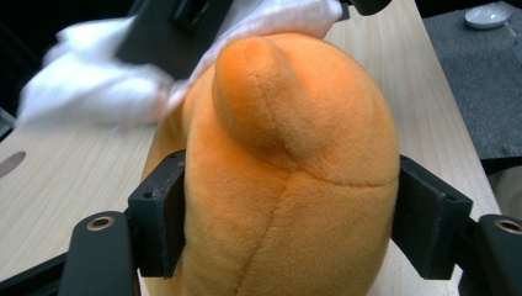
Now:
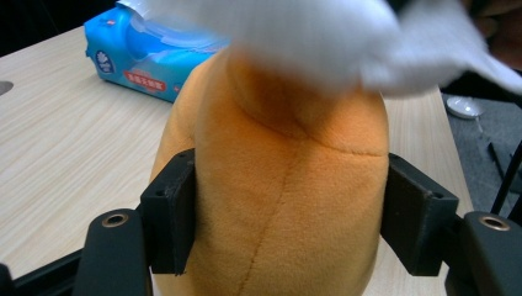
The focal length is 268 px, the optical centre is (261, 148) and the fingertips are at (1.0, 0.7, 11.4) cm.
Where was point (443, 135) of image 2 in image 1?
[431, 67]
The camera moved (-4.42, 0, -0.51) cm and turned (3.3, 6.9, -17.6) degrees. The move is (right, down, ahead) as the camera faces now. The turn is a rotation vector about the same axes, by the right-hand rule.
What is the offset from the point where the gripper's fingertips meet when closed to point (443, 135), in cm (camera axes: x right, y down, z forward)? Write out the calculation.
Same point in image 1: (431, 67)
Lens distortion: small
Without the rotation = (431, 67) rotated by (-3.3, -6.9, 17.6) degrees = (400, 134)
Disparity in x = 400 − 443 = -43 px
Pixels from centre = 400 − 261 = 139 px
Depth = (focal length × move right − pixels from centre × move ahead) ÷ disparity = (268 × (-4.42) − 139 × (-0.51)) ÷ (-43) = (-1184.56 − (-70.89)) ÷ (-43) = -1113.67 ÷ (-43) = 25.9 cm
Right of the camera ≈ 17.9 cm
Down from the camera ≈ -1.3 cm
Offset = (right, down, depth) − fingertips = (17.9, -1.3, 25.9) − (1.0, 0.7, 11.4) = (16.9, -2.0, 14.5) cm
Would closing now pinch that exact spot? no
